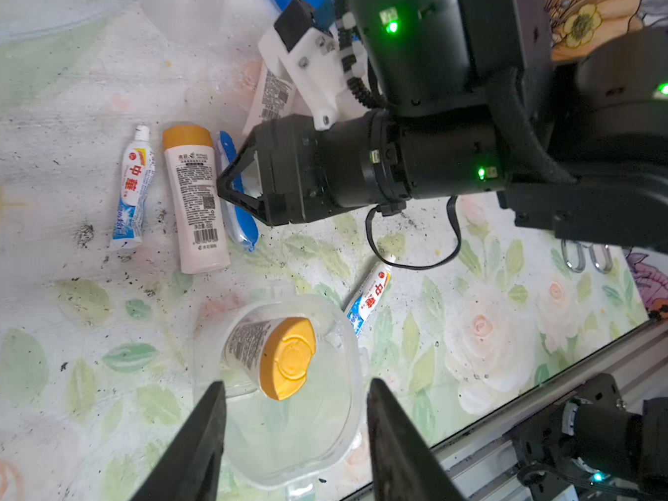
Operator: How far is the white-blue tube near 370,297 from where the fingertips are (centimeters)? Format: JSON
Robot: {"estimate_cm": 24.0}
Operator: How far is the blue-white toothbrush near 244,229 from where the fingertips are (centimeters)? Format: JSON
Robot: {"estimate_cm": 20.7}
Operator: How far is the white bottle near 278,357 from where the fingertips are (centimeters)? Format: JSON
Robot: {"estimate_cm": 8.3}
